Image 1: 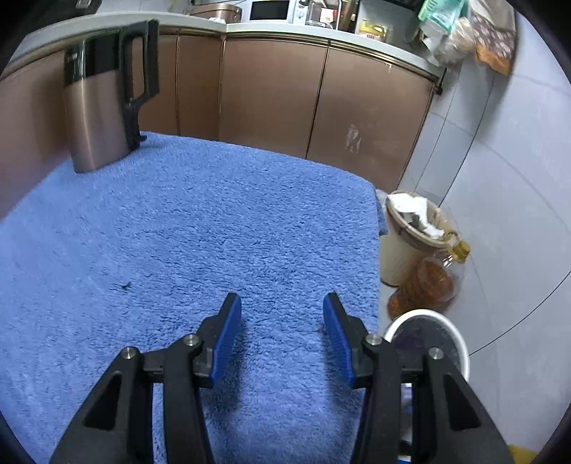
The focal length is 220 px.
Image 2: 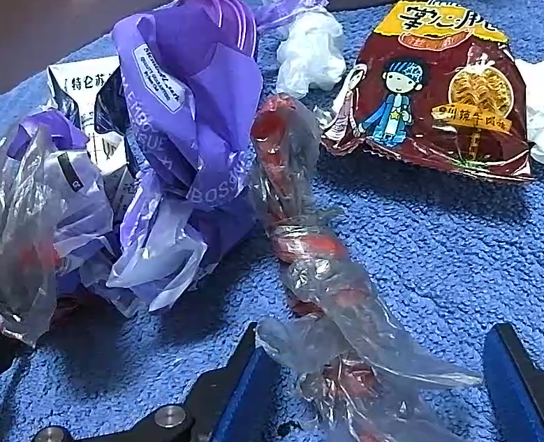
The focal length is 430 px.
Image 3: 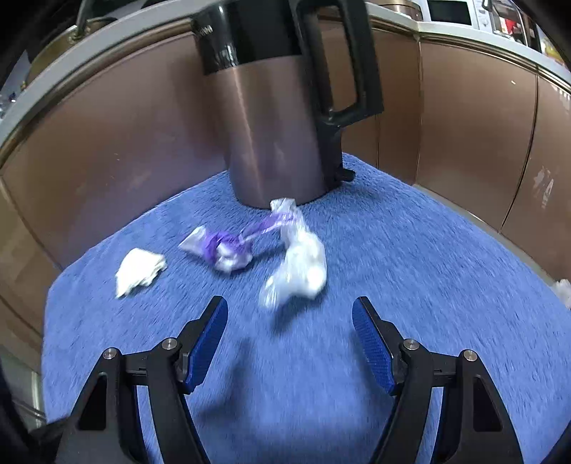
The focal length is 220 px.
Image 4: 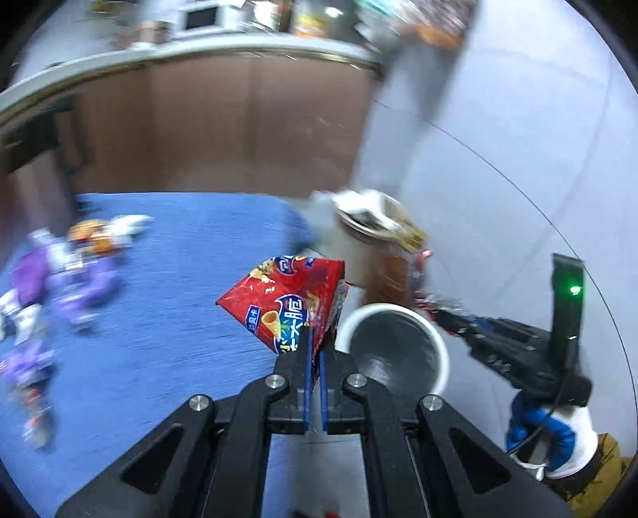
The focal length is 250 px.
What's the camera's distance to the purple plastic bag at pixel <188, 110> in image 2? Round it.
It's about 12 centimeters away.
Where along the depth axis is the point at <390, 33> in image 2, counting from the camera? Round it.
It's roughly 17 centimeters from the lens.
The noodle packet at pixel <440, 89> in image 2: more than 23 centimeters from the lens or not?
No
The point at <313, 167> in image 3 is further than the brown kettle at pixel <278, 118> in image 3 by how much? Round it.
Around 4 centimeters, I think.
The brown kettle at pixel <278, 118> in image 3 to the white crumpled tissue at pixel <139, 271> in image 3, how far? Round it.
Just about 22 centimeters.
